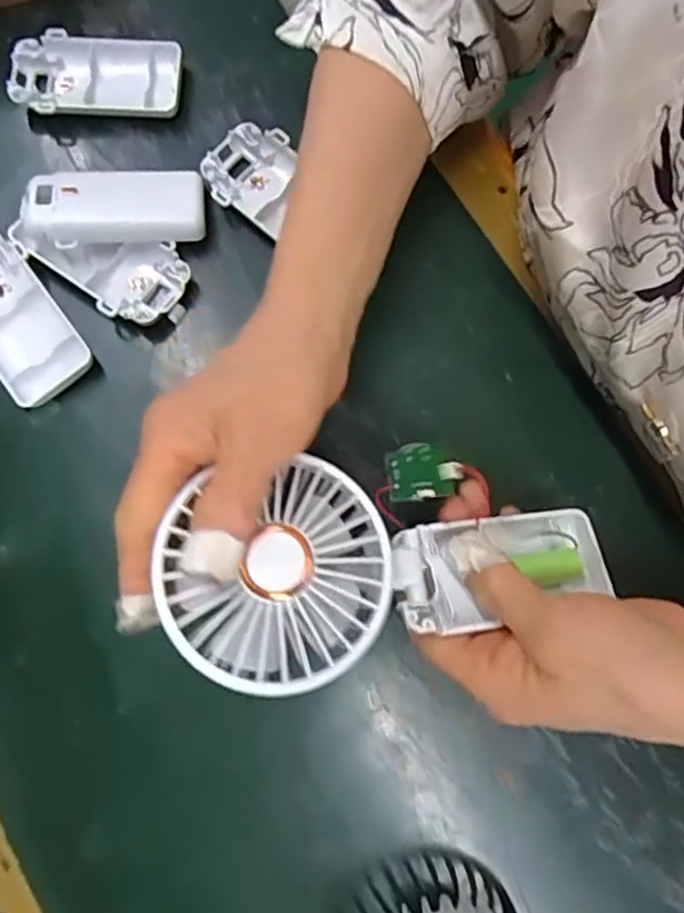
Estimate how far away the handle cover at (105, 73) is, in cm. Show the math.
Edges: (10, 69), (182, 76)
Actual span ≈ 9.8 cm
Span in pixels = √((182 - 10)² + (76 - 69)²) = 172 px
Focal length ≈ 660 px
Distance from the camera = focal length × actual span / span in pixels = 660 × 9.8 / 172 = 37.6 cm
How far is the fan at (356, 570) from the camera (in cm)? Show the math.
Edges: (168, 640), (581, 511)
Actual span ≈ 17.2 cm
Span in pixels = √((581 - 168)² + (640 - 511)²) = 433 px
Distance from the camera = focal length × actual span / span in pixels = 660 × 17.2 / 433 = 26.2 cm
